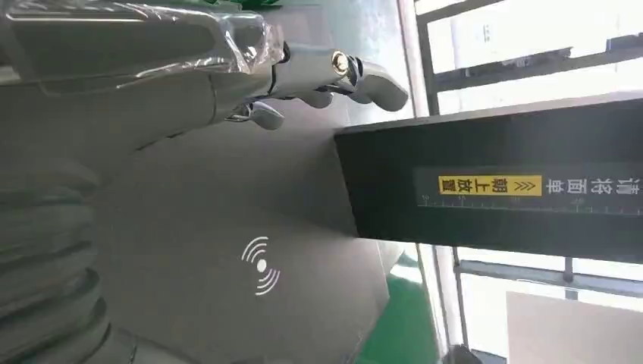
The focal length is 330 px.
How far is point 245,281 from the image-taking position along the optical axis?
281 millimetres

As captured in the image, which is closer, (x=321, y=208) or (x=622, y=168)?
(x=622, y=168)

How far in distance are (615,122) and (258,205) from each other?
0.977 feet

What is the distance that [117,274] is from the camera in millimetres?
189

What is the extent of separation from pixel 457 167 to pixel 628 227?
0.147 m

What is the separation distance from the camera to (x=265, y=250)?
0.303 meters

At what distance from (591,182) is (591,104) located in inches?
2.66

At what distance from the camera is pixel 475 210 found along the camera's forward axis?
0.340 meters

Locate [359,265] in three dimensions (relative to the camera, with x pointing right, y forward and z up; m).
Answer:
(0.044, 0.455, -0.115)

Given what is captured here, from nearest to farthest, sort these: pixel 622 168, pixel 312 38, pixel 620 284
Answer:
1. pixel 622 168
2. pixel 312 38
3. pixel 620 284

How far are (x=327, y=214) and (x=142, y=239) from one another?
8.92 inches

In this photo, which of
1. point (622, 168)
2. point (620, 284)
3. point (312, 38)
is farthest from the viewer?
point (620, 284)

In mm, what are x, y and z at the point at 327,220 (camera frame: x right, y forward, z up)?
(0, 394, -44)

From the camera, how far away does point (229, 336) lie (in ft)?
0.869

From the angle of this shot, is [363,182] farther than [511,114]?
Yes

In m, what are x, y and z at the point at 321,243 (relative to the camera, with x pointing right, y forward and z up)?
(-0.006, 0.385, -0.070)

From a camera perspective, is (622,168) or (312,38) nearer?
(622,168)

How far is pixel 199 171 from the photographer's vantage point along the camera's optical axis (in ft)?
0.786

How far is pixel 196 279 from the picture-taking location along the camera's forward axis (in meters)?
0.238

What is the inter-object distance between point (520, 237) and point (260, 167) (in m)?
0.267

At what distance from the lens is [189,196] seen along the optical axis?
23.3 cm

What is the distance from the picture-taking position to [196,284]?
0.238 m

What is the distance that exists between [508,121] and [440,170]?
0.080 m
